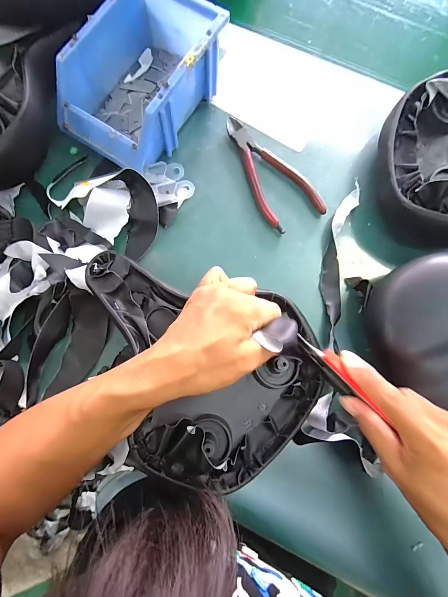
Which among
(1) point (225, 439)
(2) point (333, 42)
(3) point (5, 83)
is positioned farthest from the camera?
(2) point (333, 42)

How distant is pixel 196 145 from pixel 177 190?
7.1 cm

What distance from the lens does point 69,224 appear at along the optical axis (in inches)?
12.64

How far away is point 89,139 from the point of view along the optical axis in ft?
1.066

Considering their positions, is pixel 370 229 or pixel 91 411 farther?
pixel 370 229

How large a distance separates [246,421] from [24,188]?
368 mm

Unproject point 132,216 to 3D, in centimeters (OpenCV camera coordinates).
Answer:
(-10.4, -9.1, 32.4)

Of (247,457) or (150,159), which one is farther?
(150,159)

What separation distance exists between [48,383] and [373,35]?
1.980 ft

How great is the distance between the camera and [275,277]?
0.338 metres

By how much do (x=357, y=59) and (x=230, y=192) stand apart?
0.874ft

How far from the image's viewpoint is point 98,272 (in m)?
0.280

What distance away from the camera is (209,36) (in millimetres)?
304

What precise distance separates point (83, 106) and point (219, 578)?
17.69 inches

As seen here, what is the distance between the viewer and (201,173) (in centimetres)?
35.5

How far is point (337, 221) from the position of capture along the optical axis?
1.145 feet

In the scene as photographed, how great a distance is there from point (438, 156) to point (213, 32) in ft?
0.877

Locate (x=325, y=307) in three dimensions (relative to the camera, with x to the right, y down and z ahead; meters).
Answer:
(0.110, 0.011, 0.332)

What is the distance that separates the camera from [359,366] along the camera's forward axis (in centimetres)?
23.0

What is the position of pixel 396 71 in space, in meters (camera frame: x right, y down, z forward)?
(0.223, -0.295, 0.410)

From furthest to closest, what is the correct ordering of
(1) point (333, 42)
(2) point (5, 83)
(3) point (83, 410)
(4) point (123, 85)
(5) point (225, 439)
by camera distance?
1. (1) point (333, 42)
2. (4) point (123, 85)
3. (2) point (5, 83)
4. (5) point (225, 439)
5. (3) point (83, 410)

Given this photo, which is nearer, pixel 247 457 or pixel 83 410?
pixel 83 410

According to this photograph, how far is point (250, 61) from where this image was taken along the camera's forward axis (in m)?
0.411
